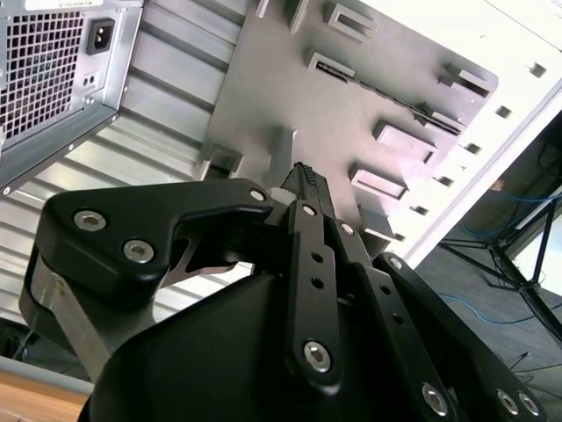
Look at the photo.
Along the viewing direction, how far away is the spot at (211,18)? 28.4 cm.
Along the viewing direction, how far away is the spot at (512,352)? 176.7 cm.
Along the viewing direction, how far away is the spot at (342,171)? 34.3 cm.
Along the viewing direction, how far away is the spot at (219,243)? 11.1 cm.
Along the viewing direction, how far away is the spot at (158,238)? 8.0 cm.
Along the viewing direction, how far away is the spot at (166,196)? 9.5 cm.
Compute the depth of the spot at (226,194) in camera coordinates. 10.9 cm.
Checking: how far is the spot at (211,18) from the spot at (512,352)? 213.9 cm.
